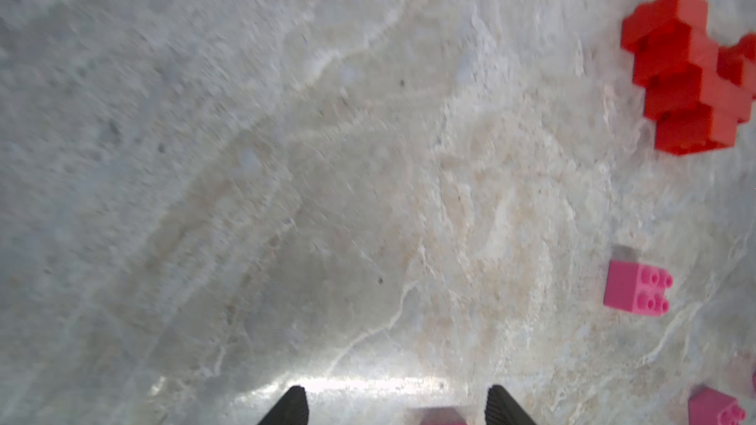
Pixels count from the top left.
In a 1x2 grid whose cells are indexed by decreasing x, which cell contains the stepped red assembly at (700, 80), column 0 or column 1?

column 0

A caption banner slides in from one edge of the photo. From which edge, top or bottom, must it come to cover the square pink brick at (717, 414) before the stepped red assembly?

bottom

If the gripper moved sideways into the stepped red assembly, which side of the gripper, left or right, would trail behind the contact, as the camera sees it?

left

